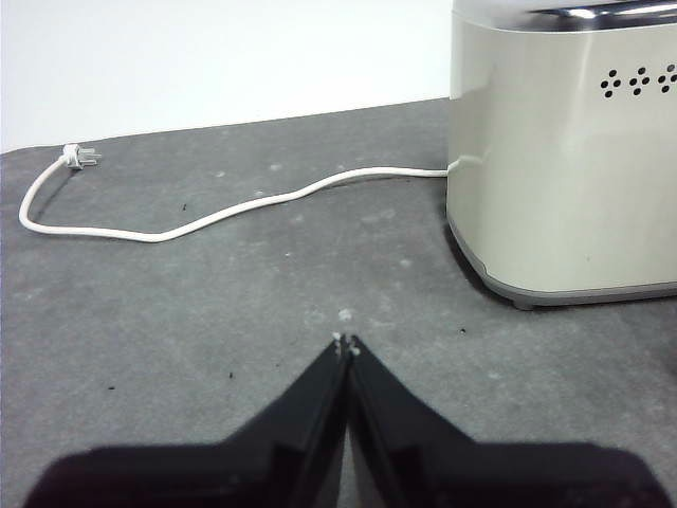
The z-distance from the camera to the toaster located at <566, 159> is 9.7 inches.
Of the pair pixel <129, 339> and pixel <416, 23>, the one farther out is pixel <416, 23>.
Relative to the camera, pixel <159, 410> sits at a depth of 10.9 inches.
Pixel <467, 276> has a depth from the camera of 14.0 inches.
